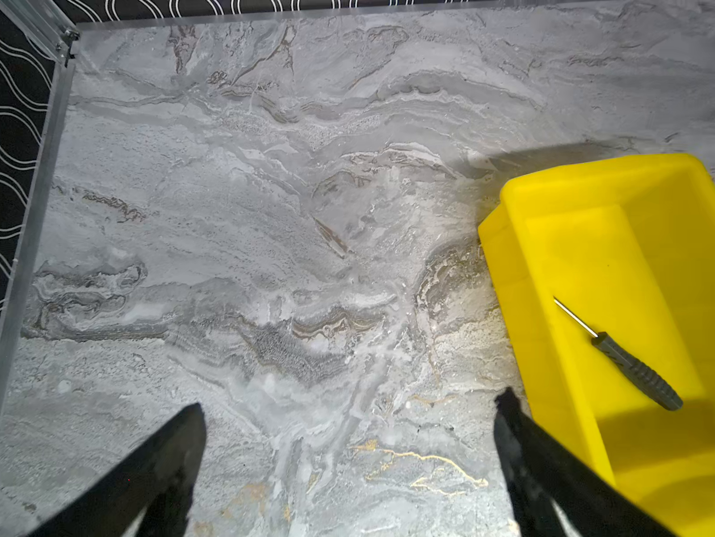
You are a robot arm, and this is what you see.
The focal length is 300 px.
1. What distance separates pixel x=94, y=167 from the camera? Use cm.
~32.9 cm.
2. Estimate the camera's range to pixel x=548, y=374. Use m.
~0.230 m.
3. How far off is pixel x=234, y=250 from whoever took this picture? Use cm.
~30.5 cm.
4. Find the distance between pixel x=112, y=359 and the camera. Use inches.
~11.0 in.
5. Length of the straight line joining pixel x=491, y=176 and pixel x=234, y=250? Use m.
~0.286 m.
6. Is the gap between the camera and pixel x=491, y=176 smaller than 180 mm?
No.
